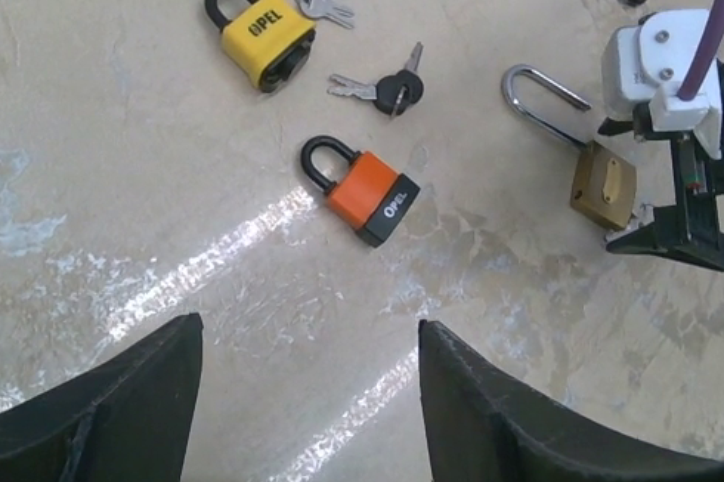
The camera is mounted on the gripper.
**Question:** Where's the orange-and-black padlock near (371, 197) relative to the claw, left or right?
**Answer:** Right

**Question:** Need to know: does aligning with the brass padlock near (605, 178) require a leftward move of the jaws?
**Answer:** No

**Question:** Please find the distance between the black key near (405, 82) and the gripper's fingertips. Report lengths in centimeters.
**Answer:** Roughly 26.6 centimeters

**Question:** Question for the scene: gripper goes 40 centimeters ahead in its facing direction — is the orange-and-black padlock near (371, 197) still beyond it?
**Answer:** No

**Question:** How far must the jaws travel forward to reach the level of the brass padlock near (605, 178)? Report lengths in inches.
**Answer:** Roughly 9.1 inches

